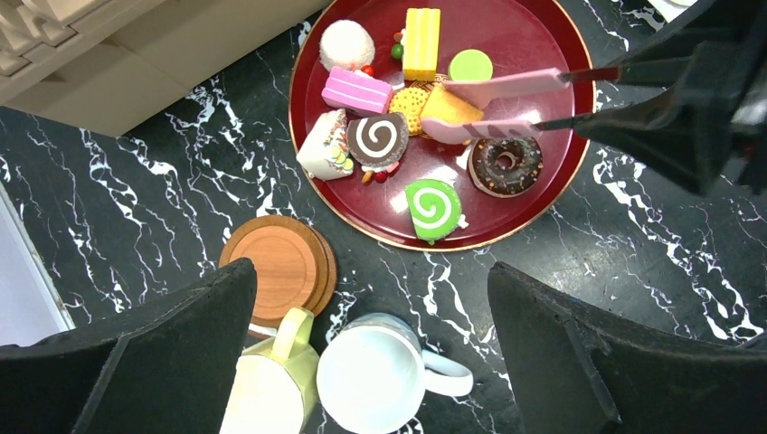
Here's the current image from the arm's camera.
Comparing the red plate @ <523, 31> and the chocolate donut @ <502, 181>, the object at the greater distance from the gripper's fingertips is the red plate.
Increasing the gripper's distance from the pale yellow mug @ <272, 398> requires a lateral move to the right.
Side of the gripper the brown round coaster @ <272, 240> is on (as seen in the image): left
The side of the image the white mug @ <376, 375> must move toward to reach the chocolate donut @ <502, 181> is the right.
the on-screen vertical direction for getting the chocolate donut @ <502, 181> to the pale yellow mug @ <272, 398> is down
